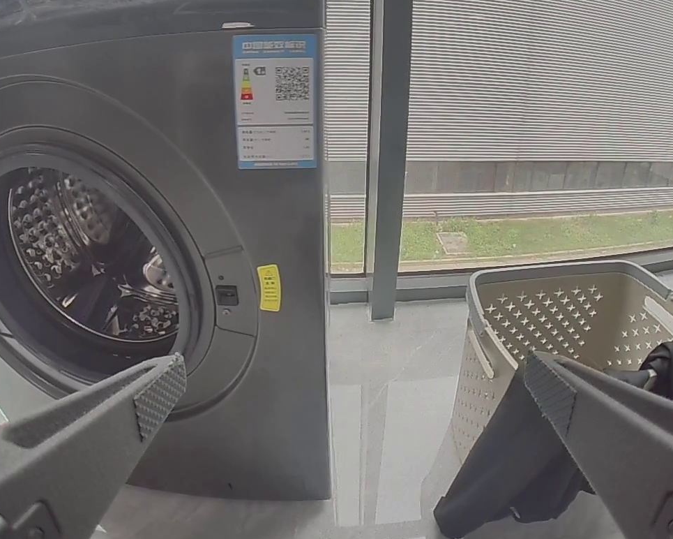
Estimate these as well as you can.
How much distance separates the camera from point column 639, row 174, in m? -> 1.027 m
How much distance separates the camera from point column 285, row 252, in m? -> 0.341 m
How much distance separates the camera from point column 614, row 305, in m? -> 0.641 m
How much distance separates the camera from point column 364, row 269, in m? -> 1.124 m
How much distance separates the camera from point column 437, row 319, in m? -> 1.064 m
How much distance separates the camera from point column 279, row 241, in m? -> 0.335 m
